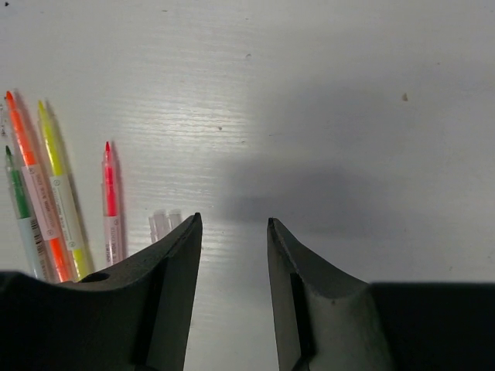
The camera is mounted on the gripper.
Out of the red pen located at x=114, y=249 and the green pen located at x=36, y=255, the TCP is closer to the red pen.
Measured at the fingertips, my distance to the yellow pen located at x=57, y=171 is 12.0 cm.
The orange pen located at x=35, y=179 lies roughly 13.3 cm from the fingertips.
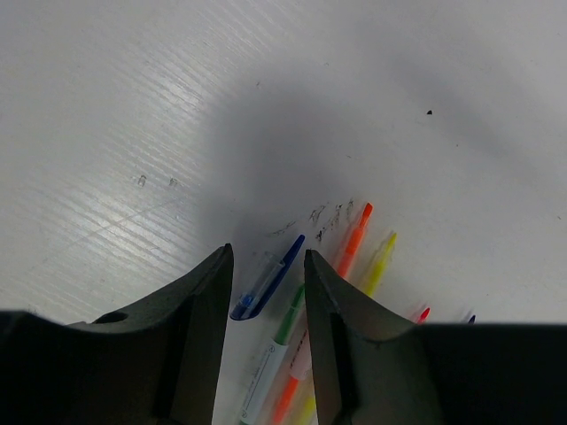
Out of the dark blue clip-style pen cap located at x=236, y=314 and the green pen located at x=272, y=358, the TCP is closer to the dark blue clip-style pen cap.
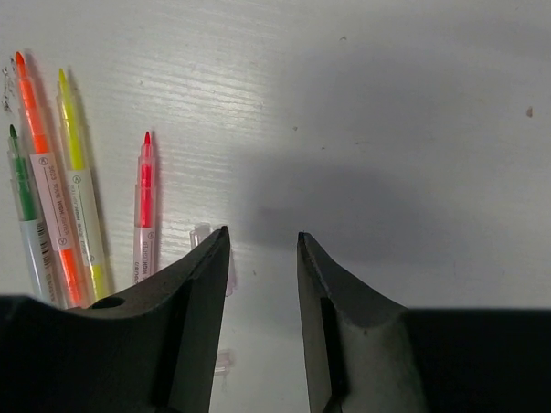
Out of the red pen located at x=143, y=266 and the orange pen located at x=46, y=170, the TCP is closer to the red pen.
